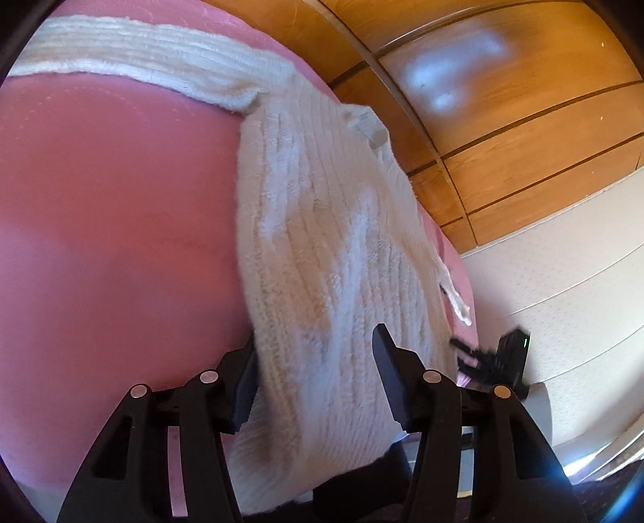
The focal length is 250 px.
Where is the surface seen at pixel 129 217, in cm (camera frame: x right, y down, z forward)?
(-9.8, -2.5, 9.8)

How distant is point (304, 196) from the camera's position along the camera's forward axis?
0.605 ft

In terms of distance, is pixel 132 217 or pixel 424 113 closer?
pixel 132 217

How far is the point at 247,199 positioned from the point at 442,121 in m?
0.628

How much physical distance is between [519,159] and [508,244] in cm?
52.7

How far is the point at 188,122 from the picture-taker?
0.143 meters

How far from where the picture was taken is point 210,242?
135mm

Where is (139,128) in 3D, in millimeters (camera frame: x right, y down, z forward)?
(-118, -90, 109)

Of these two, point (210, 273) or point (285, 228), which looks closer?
point (210, 273)

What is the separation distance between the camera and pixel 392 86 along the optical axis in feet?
1.471

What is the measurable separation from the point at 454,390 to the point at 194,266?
0.132 meters

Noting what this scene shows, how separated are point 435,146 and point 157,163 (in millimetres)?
705

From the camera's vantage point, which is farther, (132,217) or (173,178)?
(173,178)

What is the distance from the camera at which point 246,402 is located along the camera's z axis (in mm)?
79

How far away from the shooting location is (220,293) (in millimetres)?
130

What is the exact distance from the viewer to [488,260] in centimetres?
105.5

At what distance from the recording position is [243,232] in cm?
14.2

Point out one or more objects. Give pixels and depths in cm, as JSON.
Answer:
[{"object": "pink bed cover", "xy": [112, 225], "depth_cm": 8.9}]
